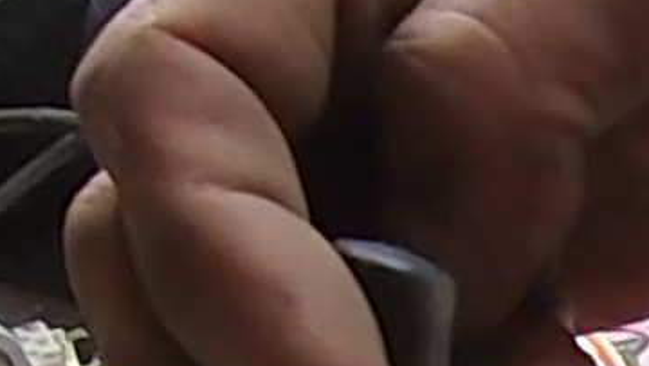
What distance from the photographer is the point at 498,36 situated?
0.132m

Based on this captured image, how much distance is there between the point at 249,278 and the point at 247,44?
2.9 cm

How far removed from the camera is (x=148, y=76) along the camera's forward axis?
129 mm

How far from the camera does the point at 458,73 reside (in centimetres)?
13.2

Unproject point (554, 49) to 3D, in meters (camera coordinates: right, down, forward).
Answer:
(0.025, -0.014, 0.133)

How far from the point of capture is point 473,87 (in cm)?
13.3

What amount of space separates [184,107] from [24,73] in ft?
1.913

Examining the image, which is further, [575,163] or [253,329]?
[575,163]

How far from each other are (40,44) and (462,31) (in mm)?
556

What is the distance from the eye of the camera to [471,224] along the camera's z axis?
0.454ft

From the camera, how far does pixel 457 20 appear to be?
0.134 meters

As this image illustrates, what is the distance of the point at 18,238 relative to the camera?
676mm

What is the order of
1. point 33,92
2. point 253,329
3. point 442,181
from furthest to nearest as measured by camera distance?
point 33,92 > point 442,181 > point 253,329

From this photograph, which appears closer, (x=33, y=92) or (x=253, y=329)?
(x=253, y=329)

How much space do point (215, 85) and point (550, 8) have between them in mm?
37

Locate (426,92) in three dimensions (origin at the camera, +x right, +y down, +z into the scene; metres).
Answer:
(0.011, -0.010, 0.135)

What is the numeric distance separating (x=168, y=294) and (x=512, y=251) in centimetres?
4.1

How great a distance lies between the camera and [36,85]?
69.3cm

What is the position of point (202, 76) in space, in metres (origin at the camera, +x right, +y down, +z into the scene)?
(-0.013, -0.011, 0.130)

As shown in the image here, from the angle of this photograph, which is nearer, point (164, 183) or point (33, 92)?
point (164, 183)

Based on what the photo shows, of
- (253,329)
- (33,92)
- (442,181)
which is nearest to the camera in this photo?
(253,329)

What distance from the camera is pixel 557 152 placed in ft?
0.447
